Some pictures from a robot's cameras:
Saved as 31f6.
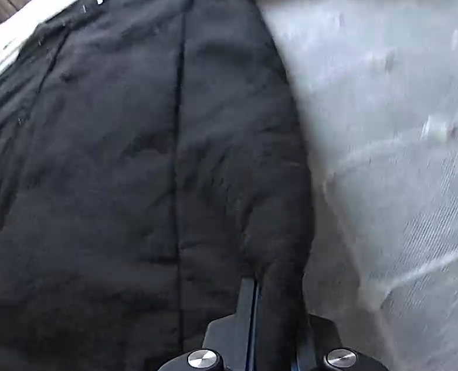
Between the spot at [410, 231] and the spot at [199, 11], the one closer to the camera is the spot at [410, 231].
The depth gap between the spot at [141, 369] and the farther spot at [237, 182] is 3 centimeters.
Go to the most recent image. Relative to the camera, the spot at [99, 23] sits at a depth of 48 centimeters.
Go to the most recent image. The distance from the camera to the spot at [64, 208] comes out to 24 centimeters.
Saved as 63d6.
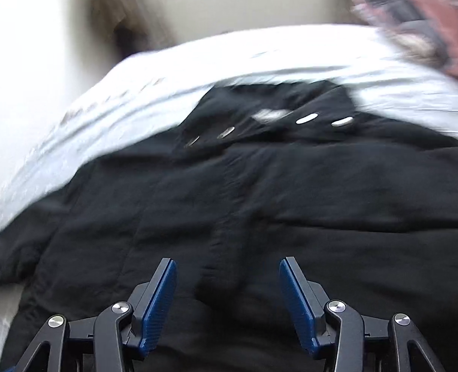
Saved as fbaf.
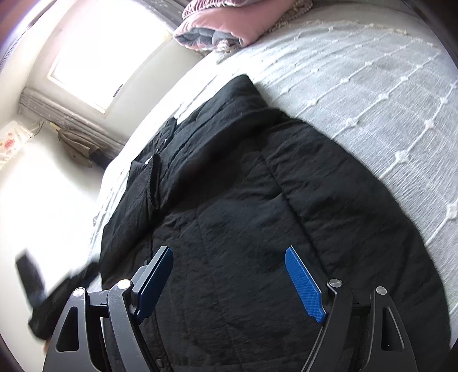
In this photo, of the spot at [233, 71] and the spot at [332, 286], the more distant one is the spot at [233, 71].
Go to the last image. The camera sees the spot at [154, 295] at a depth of 8 centimeters.
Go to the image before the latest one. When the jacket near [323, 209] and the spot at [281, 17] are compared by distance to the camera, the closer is the jacket near [323, 209].
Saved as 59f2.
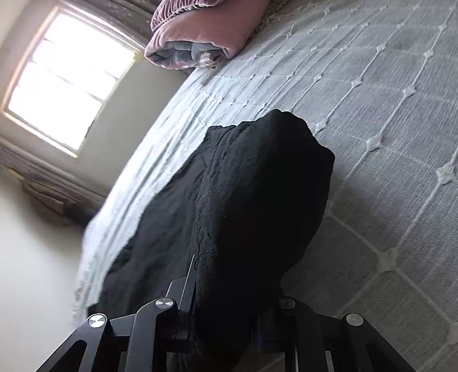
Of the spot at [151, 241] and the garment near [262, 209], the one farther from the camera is the spot at [151, 241].
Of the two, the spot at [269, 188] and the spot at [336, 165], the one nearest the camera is the spot at [269, 188].
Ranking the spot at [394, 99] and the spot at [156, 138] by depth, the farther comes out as the spot at [156, 138].
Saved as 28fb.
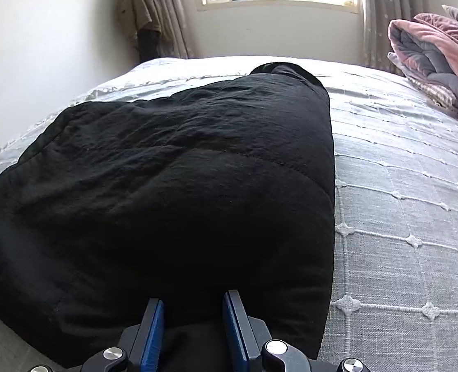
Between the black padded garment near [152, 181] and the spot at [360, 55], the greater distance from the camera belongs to the spot at [360, 55].
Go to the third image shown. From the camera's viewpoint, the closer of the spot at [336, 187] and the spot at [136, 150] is the spot at [336, 187].
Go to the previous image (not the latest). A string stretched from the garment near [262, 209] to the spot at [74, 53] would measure 270 centimeters.
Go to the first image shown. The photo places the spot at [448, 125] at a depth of 17 centimeters.
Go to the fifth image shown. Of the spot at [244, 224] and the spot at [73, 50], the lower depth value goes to the spot at [244, 224].
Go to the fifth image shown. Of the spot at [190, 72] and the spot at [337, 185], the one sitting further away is the spot at [190, 72].
